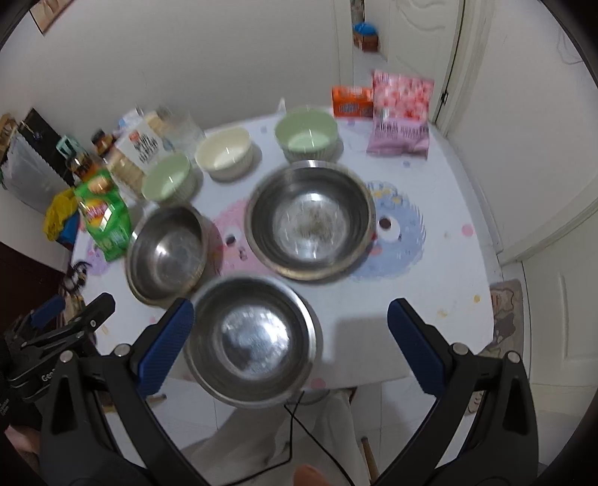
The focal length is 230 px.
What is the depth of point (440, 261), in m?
0.299
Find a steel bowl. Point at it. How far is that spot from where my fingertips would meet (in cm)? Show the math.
Where the fingertips would meet: pixel (291, 298), depth ≈ 12.9 cm
Steel bowl: pixel (310, 217), depth ≈ 36.8 cm
Forward = object depth − fingertip depth = 36.8 − 12.9 = 23.9 cm
Right of the fingertips ≈ 3.3 cm
Down from the fingertips ≈ -6.6 cm
Total distance = √(forward² + right² + down²) = √(23.9² + 3.3² + (-6.6)²) = 25.0 cm
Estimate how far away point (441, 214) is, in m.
0.326
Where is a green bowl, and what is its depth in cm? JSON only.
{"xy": [306, 134], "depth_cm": 43.4}
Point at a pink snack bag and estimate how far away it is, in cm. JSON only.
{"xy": [401, 98], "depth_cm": 31.7}
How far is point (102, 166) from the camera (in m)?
0.341
